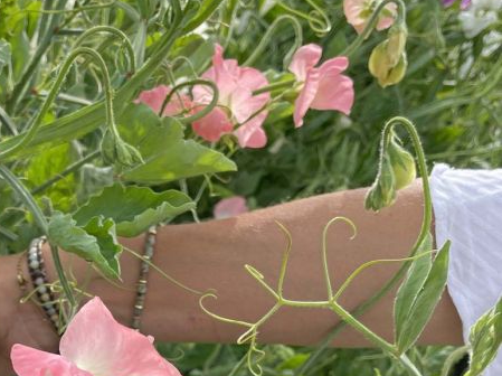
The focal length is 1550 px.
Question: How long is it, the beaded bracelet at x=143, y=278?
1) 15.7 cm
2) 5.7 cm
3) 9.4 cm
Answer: 2

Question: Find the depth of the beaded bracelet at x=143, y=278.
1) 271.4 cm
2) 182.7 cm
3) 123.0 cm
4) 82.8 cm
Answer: 4

